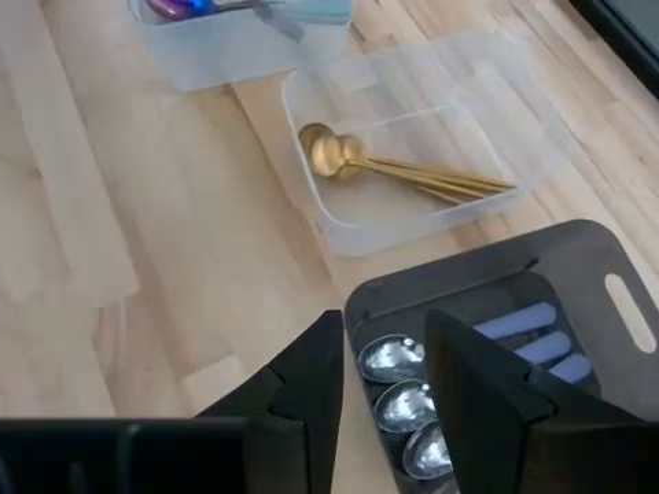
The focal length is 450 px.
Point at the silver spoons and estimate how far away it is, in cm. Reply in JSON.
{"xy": [396, 400], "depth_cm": 31.7}
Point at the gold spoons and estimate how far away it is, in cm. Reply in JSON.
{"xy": [386, 165], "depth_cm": 39.0}
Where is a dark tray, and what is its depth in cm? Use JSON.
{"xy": [558, 330], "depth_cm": 36.1}
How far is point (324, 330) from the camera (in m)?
0.09
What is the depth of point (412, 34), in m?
0.48
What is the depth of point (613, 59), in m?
0.48
